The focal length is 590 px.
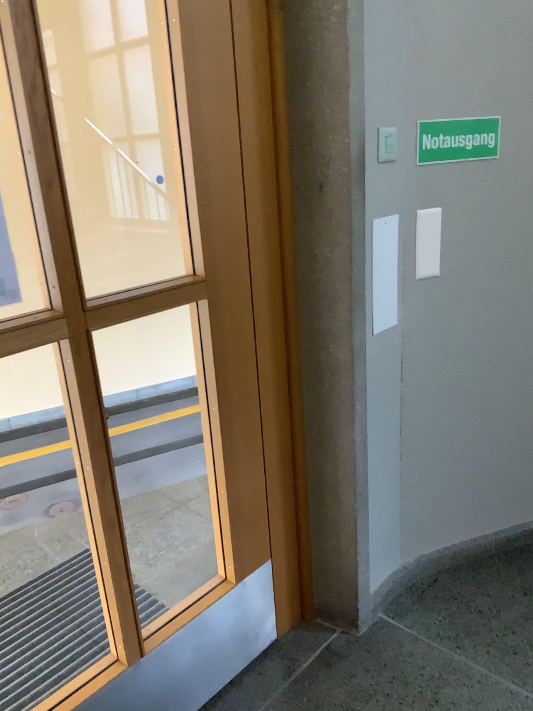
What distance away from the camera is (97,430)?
1.29 meters

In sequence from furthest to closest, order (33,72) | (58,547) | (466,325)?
1. (58,547)
2. (466,325)
3. (33,72)

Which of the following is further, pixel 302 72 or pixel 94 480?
pixel 302 72

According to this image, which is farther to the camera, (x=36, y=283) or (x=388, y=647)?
(x=388, y=647)

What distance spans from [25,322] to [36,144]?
33 cm

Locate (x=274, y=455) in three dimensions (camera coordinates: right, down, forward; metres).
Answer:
(0.03, 0.32, 1.75)

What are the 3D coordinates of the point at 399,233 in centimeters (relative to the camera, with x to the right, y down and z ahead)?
(40, -34, 174)

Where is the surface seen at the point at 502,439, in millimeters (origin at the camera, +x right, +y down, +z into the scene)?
(867, 333, 2164)

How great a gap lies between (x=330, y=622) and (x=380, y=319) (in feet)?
3.32

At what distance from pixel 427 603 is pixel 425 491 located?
367 mm

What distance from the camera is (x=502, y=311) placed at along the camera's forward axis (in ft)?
6.54

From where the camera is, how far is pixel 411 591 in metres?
2.06

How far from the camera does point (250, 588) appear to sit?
1.78 metres

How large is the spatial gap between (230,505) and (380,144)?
1.08 meters

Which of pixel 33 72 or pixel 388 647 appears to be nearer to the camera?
pixel 33 72

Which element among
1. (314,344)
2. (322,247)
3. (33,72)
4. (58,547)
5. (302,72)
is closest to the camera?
(33,72)

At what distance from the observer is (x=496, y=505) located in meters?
2.25

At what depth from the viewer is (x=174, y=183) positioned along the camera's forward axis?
1337 millimetres

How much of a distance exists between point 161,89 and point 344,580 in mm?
1501

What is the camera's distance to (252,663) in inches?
72.4

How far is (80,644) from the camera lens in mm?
1941

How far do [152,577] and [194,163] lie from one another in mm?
1540

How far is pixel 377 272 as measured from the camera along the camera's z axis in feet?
5.66
